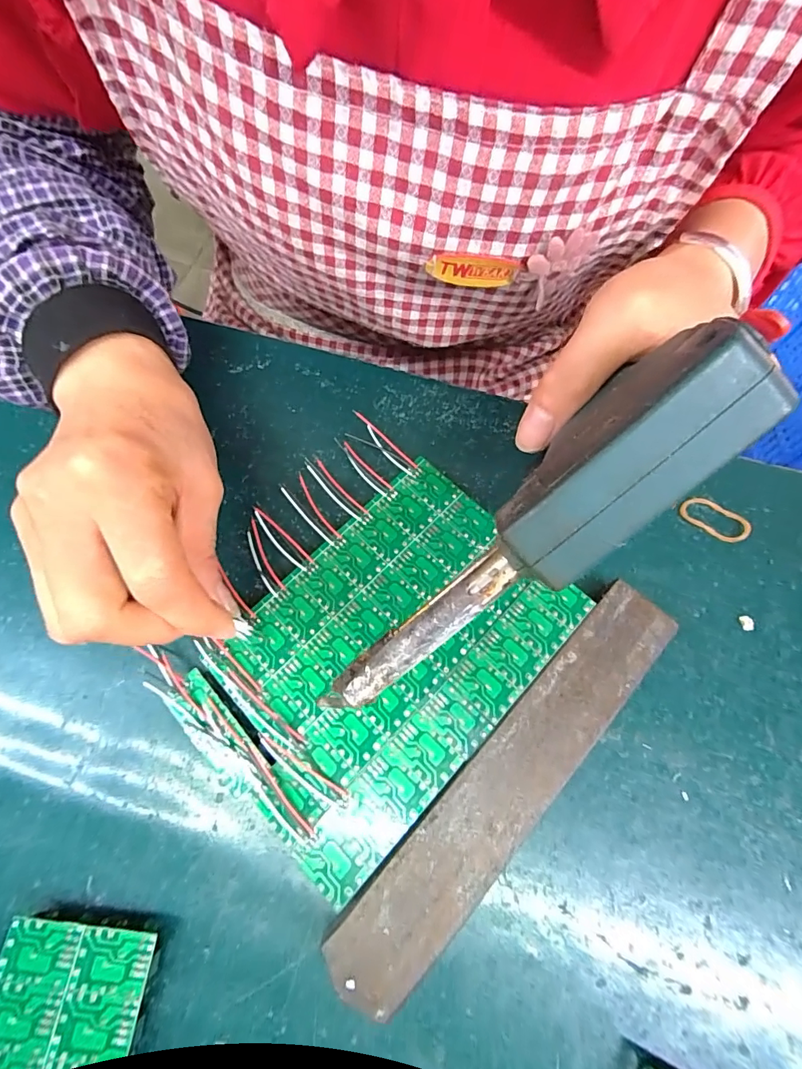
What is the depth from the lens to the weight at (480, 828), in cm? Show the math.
Opposite edges: (650, 601), (342, 999)
Physical size parallel to the image plane: about 21.8 cm
Apparent size = sqrt((650 - 342)^2 + (999 - 601)^2) = 503 px
Focal length: about 450 px
Distance = focal length * physical size / apparent size = 450 * 21.8 / 503 = 19.5 cm
